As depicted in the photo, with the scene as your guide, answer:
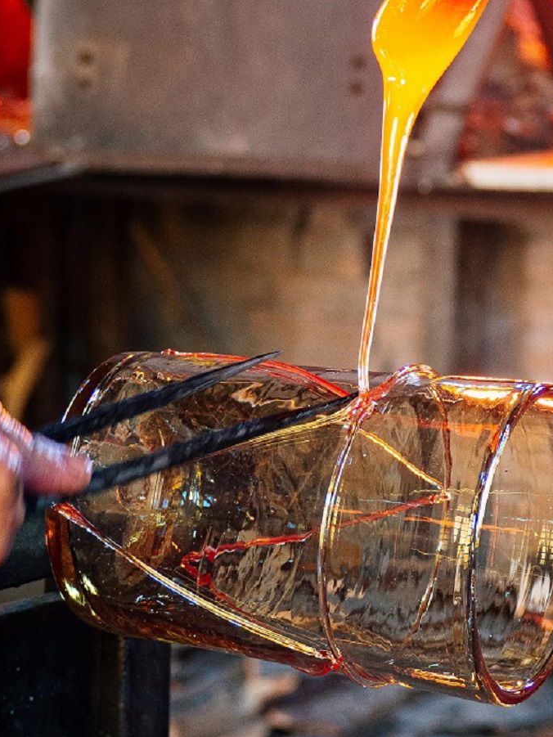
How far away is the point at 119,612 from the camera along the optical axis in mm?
1288

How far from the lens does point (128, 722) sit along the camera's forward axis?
1.44 metres

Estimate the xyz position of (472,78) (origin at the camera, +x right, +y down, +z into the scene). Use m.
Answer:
(0.81, -1.20, 5.08)

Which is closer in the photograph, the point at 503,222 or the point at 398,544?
the point at 398,544

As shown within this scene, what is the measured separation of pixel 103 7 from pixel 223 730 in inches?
122

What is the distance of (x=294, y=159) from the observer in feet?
16.8

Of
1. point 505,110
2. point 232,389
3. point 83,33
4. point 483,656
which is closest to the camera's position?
point 483,656

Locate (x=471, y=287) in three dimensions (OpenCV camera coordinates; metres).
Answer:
(1.05, -0.44, 6.60)

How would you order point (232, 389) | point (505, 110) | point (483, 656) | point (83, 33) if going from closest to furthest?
1. point (483, 656)
2. point (232, 389)
3. point (83, 33)
4. point (505, 110)

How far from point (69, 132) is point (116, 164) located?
24cm

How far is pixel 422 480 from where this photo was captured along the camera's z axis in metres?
1.14

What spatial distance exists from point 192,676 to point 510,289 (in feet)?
8.71

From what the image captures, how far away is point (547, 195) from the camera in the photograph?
5.63 meters

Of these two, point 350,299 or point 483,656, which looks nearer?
point 483,656

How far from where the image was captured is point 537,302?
6639mm

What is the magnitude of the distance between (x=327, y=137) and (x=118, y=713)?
3.92 m

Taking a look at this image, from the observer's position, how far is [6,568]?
1337 mm

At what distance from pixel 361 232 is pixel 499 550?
5955 millimetres

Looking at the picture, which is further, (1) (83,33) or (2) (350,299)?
(2) (350,299)

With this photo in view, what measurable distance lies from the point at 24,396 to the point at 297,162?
8.88 feet

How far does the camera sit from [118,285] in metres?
7.77

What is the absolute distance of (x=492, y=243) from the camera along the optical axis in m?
6.71

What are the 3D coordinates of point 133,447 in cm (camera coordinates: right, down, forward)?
(-15, 8, 127)
